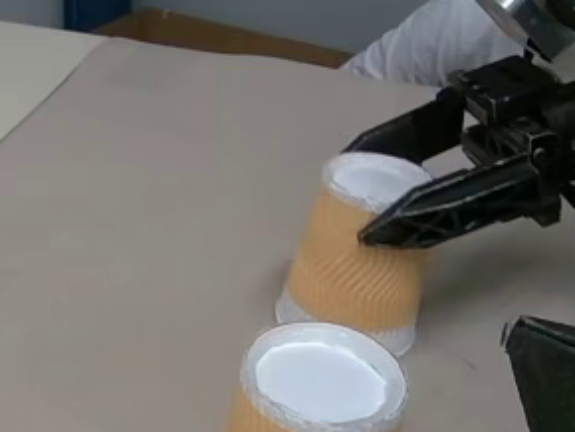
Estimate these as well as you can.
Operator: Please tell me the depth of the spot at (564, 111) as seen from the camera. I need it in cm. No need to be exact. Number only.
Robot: 36
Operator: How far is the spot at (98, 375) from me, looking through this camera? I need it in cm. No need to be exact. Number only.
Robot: 34
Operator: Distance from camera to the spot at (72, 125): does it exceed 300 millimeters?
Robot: Yes
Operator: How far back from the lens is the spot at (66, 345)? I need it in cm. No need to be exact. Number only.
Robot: 35
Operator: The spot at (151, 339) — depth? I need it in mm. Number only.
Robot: 368
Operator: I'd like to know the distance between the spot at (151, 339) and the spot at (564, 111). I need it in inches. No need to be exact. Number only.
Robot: 8
